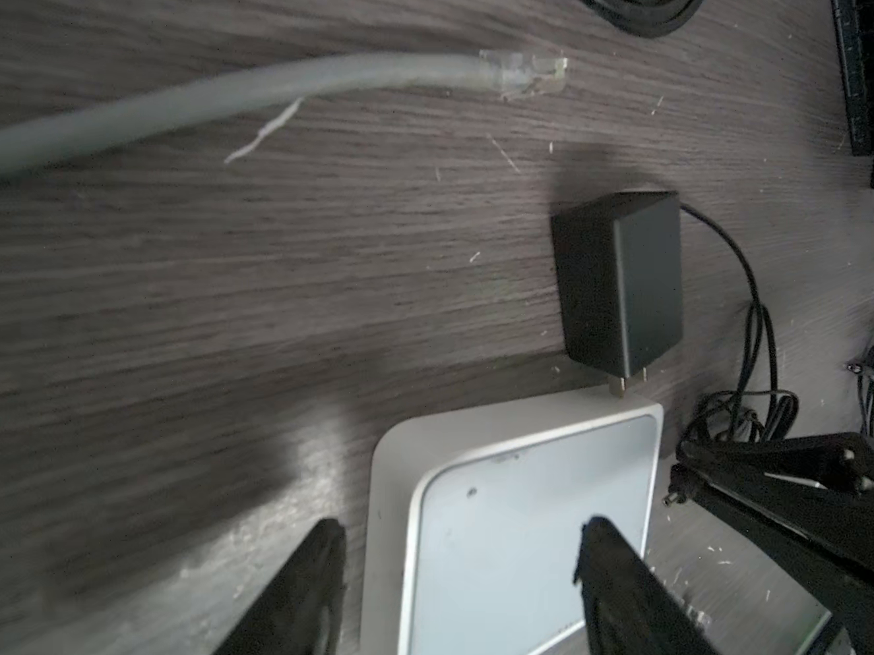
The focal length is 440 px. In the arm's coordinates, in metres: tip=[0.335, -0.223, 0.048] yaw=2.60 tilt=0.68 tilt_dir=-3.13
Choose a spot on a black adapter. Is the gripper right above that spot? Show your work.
Black adapter: pixel (617, 238)
Spot straight below the gripper: (424, 518)
Gap right in the image: about 0.061 m
Gap up in the image: about 0.061 m
Image right, in the arm's axes = (cos(yaw), sin(yaw)) = (cos(2.60), sin(2.60)) = (-0.857, 0.516)
Image up, in the arm's axes = (-sin(yaw), cos(yaw)) = (-0.516, -0.857)
Move = gap right * image right + gap up * image up = 0.061 * (-0.857, 0.516) + 0.061 * (-0.516, -0.857) = (-0.084, -0.021) m
Target = tip + move = (0.335, -0.223) + (-0.084, -0.021) = (0.251, -0.244) m
Distance to move = sqrt((-0.084)^2 + (-0.021)^2) = 0.087 m
Lined up (within 0.02 m)? 0.087 >= 0.02, so no
